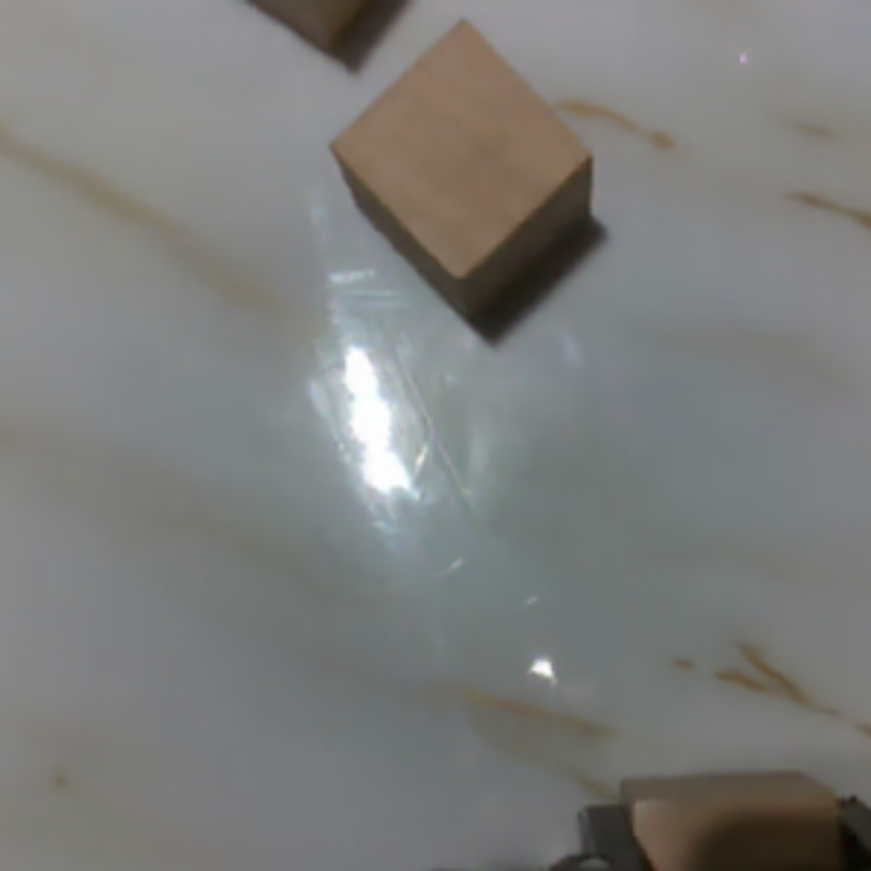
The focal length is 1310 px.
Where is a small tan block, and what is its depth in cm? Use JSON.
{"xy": [468, 164], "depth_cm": 20.3}
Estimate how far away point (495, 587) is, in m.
0.228
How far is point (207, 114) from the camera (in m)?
0.236
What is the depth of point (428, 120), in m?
0.203
